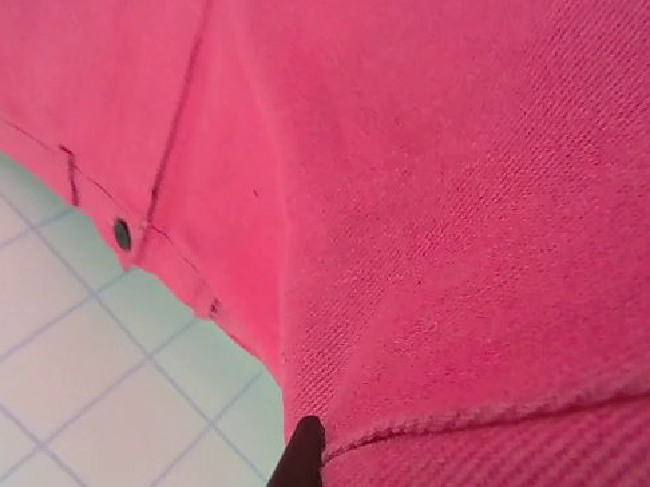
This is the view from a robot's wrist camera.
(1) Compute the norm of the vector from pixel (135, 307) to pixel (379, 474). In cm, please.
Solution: 38.8
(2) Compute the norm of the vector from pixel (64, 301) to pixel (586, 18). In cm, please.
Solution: 38.2
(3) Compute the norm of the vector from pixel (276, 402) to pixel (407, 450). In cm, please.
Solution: 38.8
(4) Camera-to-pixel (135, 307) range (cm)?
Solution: 42.1
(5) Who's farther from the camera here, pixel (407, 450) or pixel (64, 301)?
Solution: pixel (64, 301)
